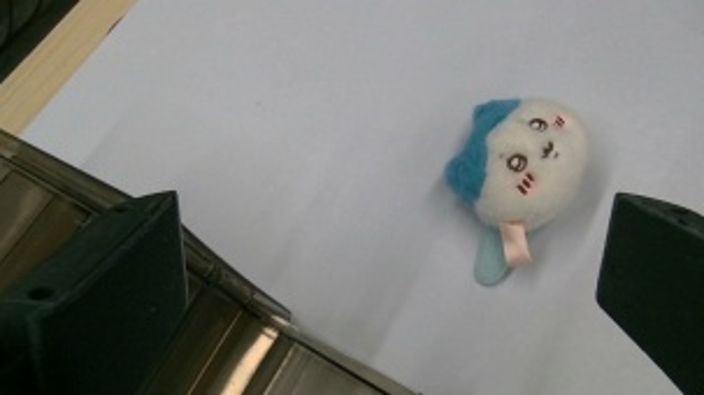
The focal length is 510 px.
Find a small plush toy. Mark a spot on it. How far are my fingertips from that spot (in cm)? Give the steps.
Where the fingertips would meet: at (405, 223), depth ≈ 11.2 cm
Small plush toy: at (514, 170), depth ≈ 21.1 cm
Ahead = object depth - fingertip depth = 21.1 - 11.2 = 9.9 cm
Right of the fingertips ≈ 5.5 cm
Down from the fingertips ≈ -2.0 cm
Distance = √(ahead² + right² + down²) = √(9.9² + 5.5² + (-2.0)²) = 11.5 cm
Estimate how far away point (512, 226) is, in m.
0.21
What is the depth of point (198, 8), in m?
0.36
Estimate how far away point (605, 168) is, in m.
0.24
